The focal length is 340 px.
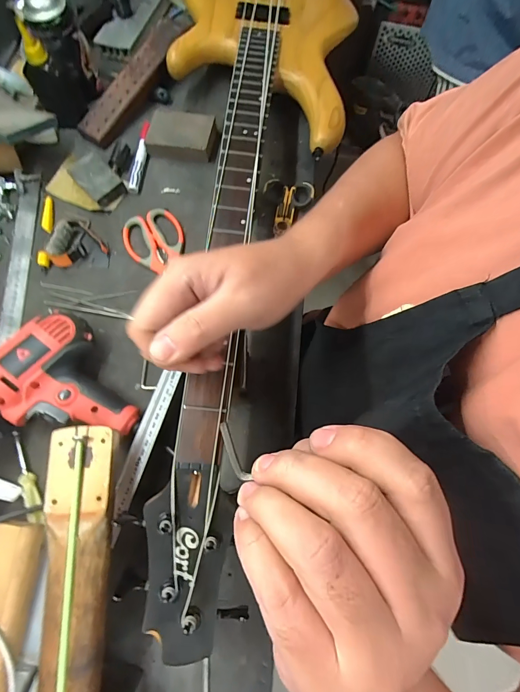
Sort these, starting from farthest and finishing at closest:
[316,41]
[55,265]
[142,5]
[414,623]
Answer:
1. [142,5]
2. [316,41]
3. [55,265]
4. [414,623]

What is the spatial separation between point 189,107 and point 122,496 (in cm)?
62.5

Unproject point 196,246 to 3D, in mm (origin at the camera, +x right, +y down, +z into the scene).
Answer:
(-93, -145, 499)

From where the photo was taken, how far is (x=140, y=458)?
363mm

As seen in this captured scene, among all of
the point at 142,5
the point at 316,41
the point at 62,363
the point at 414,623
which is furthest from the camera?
the point at 142,5

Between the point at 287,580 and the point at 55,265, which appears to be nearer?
the point at 287,580

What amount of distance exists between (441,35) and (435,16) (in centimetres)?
3.7

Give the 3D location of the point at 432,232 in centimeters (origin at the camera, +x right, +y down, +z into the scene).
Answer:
(12.8, -8.5, 25.4)

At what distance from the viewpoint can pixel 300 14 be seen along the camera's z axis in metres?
0.565

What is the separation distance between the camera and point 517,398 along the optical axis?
0.192m

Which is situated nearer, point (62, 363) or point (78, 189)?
point (62, 363)

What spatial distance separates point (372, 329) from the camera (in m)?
0.301

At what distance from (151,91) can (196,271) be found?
1.790 feet

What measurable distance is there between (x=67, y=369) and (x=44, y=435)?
0.089m

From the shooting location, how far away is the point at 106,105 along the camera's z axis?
55.2 cm

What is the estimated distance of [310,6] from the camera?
0.573m

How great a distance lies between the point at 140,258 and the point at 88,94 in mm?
352

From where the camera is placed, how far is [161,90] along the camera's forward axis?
0.575m

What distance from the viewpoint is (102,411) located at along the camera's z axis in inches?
15.16

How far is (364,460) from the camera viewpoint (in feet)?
0.467

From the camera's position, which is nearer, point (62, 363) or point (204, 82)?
point (62, 363)

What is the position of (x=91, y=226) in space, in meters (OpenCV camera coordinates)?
(-0.251, -0.178, 0.509)

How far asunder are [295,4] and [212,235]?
0.494m
